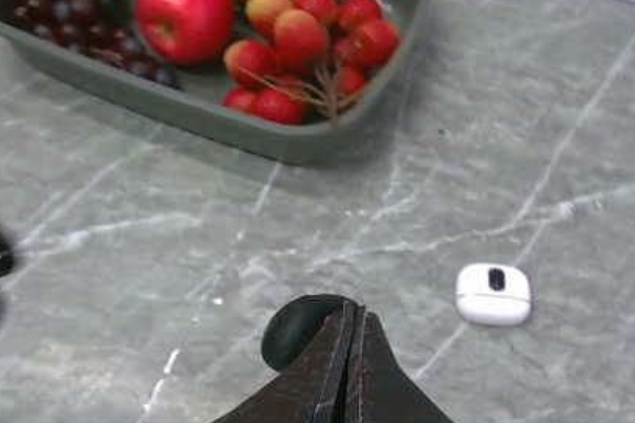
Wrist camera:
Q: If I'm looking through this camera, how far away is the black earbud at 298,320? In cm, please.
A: 14.7 centimeters
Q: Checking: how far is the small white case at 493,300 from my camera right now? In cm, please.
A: 43.3 centimeters
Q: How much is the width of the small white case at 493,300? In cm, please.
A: 5.3 centimeters
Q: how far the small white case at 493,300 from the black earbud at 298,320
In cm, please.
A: 30.4 centimeters
